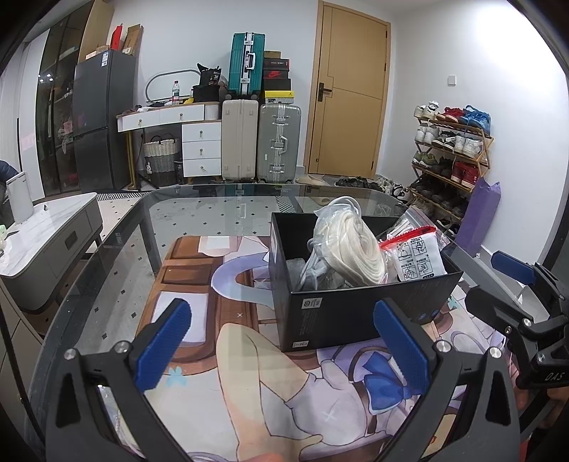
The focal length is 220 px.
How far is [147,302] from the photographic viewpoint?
19.0cm

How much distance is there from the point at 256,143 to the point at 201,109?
22.38 inches

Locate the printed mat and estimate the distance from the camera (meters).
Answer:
(227, 383), 0.135 meters

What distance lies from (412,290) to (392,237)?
96 mm

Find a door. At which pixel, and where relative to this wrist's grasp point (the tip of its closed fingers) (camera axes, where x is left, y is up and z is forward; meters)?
(349,89), offset (-0.723, 1.663, 1.803)

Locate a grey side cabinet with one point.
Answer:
(46, 242)

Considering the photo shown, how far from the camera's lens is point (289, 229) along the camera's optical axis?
231mm

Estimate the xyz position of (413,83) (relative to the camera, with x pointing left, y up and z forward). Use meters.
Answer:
(-1.372, 1.620, 1.581)

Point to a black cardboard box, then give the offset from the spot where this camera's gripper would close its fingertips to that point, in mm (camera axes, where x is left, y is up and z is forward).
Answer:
[330,313], offset (-32, -17, 9)

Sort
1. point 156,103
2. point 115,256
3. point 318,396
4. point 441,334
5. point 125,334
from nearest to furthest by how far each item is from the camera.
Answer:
point 318,396 < point 125,334 < point 441,334 < point 115,256 < point 156,103

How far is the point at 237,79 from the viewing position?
1404 millimetres

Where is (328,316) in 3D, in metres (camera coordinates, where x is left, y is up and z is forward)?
(-0.031, -0.055, 0.141)

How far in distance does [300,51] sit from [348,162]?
55.89 inches

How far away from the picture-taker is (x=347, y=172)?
2.474 metres

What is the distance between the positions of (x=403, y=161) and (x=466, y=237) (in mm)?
1258

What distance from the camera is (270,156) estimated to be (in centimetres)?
175.5

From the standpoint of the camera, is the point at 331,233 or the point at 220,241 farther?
the point at 220,241

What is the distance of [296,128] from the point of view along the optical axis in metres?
1.658

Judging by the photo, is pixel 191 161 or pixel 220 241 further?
pixel 191 161

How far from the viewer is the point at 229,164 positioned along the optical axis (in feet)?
5.773

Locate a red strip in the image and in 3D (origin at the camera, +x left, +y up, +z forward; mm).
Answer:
(408, 236), at (-126, 0, 194)

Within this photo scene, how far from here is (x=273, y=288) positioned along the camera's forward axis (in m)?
0.212
